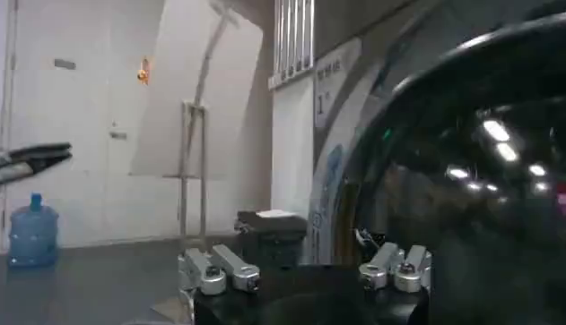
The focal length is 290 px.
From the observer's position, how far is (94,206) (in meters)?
2.64

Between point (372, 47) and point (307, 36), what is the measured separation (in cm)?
168.9

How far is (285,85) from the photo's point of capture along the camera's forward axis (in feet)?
7.28

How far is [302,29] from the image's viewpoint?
2.00 meters

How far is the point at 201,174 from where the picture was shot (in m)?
1.59

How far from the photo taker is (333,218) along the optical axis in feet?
1.32

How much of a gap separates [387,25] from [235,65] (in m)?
1.34

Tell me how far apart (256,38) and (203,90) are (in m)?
0.46

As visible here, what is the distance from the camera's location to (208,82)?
1.54 metres

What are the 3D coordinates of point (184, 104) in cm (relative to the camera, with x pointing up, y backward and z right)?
(28.8, -145.8, -48.9)

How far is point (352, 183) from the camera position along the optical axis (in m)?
0.40

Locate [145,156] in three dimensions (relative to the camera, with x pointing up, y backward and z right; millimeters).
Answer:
(29, -1368, -641)

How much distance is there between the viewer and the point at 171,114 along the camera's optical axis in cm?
142.0

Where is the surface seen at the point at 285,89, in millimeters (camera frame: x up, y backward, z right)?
(546, -2218, 20)

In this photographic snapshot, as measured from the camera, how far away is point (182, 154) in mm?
1492
